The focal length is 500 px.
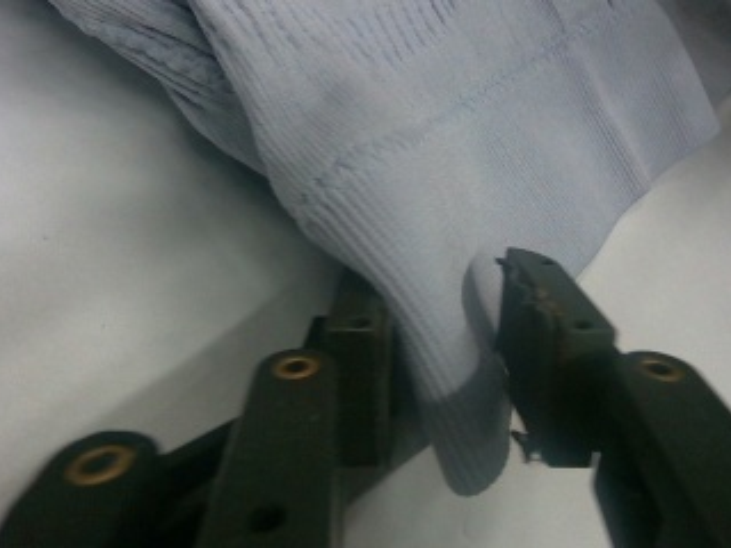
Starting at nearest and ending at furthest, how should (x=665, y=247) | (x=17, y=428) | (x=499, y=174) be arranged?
(x=17, y=428) → (x=499, y=174) → (x=665, y=247)

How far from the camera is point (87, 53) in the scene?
0.120m

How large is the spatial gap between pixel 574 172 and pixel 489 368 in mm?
72

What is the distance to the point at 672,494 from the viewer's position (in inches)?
1.91

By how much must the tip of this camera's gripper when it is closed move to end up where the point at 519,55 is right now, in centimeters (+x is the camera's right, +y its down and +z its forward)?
(2.2, -6.5, 1.4)

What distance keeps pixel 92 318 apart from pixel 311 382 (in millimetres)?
56

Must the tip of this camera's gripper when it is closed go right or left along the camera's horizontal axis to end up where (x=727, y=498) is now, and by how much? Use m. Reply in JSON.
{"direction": "right", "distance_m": 0.017}

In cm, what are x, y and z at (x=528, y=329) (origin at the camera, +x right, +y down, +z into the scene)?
(2.8, 0.9, 8.2)

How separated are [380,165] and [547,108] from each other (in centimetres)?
6.8

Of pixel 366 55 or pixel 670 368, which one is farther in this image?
pixel 366 55

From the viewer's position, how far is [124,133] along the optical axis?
11.5 cm

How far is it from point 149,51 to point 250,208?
1.49 inches

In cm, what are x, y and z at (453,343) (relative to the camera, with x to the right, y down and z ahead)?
(1.6, 1.2, 8.7)

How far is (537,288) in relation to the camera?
0.083 meters

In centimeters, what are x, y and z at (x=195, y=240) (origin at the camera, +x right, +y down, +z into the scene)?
(-3.7, -0.7, 11.1)

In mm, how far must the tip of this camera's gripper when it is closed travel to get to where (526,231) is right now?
27

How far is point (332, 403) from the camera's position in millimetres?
63

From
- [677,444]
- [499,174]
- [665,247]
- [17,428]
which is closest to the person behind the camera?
[677,444]

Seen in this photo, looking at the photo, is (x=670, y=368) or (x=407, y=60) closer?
(x=670, y=368)

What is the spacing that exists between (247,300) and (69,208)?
0.131 ft

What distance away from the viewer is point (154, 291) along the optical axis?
10.4 cm

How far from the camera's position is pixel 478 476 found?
93mm

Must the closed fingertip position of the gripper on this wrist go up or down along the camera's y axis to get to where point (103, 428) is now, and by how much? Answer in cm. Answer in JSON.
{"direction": "down", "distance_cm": 2.0}

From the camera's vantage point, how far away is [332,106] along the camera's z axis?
0.295 ft

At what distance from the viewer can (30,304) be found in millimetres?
97

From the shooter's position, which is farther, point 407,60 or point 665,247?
point 665,247

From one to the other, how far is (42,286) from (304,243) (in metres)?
0.052
